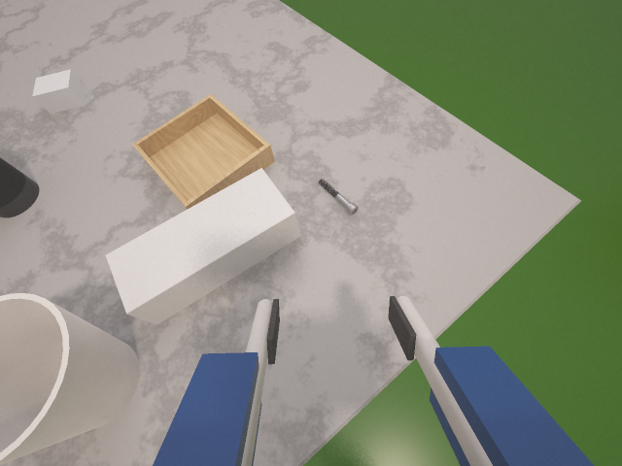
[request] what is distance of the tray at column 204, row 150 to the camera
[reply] The depth is 305 millimetres.
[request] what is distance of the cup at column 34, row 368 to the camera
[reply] The depth is 204 millimetres.
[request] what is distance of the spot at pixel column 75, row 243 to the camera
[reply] The depth is 275 millimetres.
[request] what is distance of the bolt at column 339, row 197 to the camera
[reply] The depth is 264 millimetres.
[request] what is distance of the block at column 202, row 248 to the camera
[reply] The depth is 219 millimetres.
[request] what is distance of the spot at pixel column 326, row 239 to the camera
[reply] The depth is 256 millimetres.
